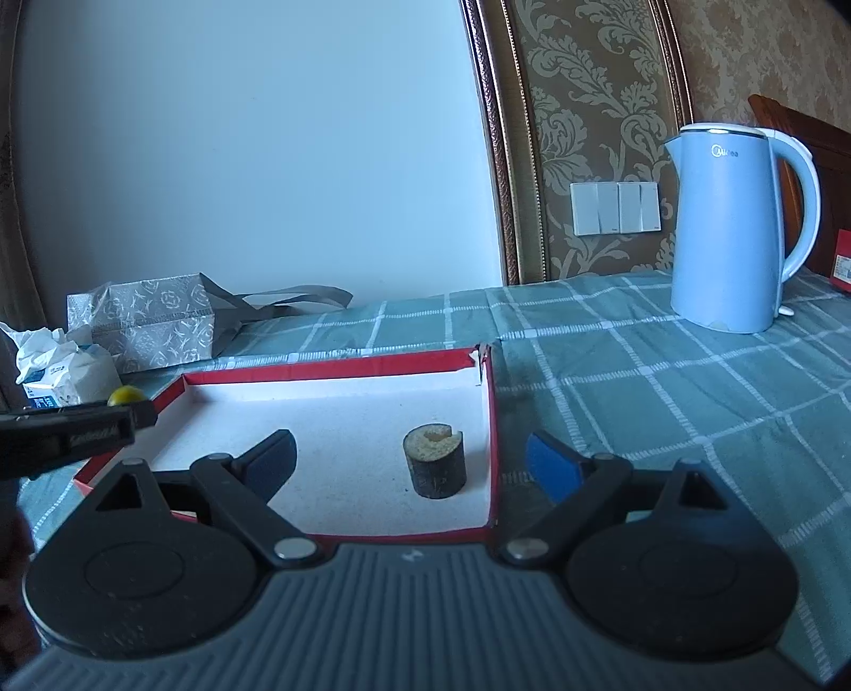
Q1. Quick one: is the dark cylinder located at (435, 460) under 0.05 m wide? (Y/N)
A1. Y

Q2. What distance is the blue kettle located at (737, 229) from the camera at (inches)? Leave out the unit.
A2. 11.9

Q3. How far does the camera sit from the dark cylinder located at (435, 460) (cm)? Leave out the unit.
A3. 21.0

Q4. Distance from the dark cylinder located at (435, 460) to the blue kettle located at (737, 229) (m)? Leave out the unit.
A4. 0.392

